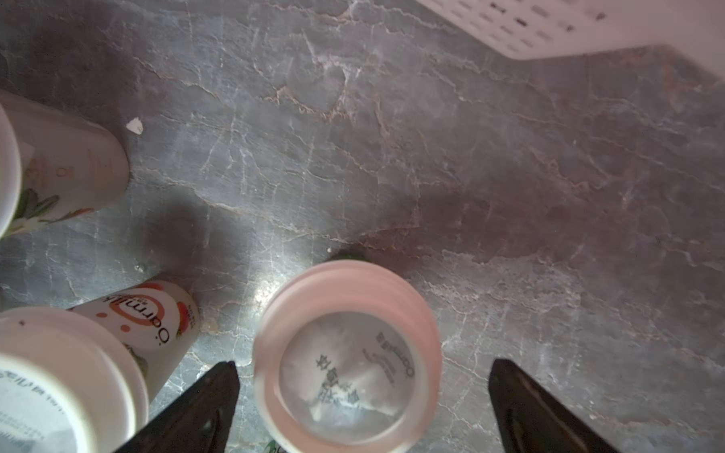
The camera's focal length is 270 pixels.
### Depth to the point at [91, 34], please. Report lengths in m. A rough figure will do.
0.14

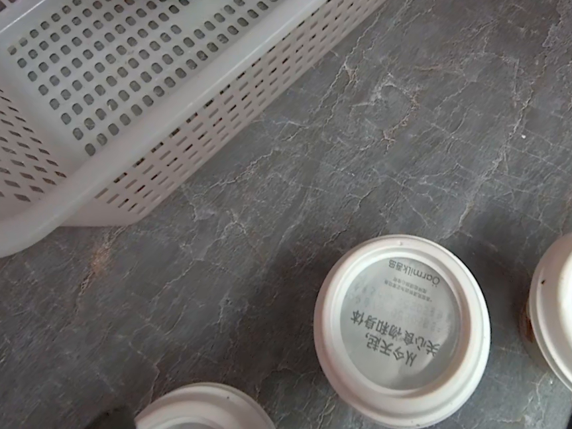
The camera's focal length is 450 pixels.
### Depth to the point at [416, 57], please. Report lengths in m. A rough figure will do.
0.30

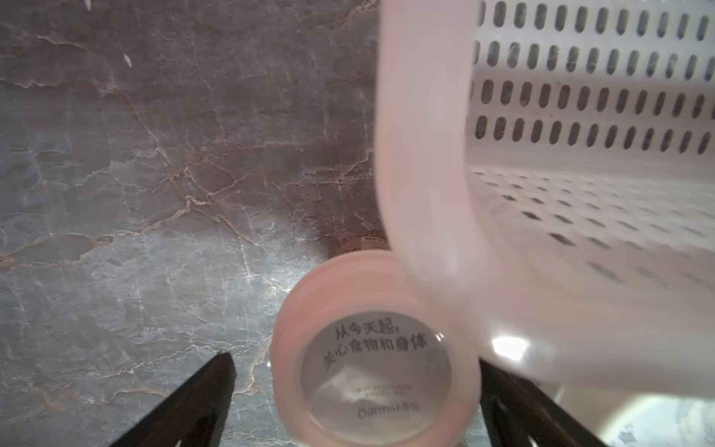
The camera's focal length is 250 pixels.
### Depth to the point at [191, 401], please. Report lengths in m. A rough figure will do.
0.07

